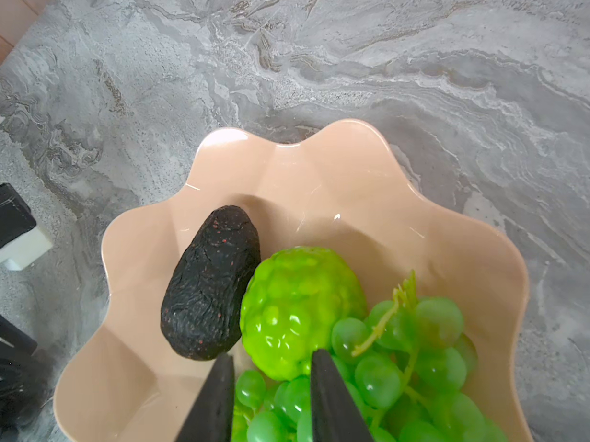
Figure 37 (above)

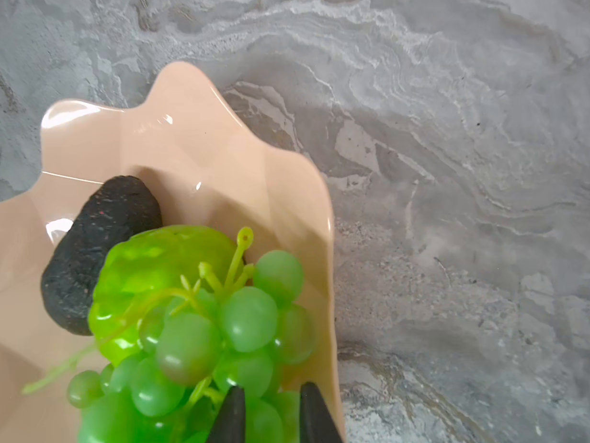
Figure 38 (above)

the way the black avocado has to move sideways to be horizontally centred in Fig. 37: right.
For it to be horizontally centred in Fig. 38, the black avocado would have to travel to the right.
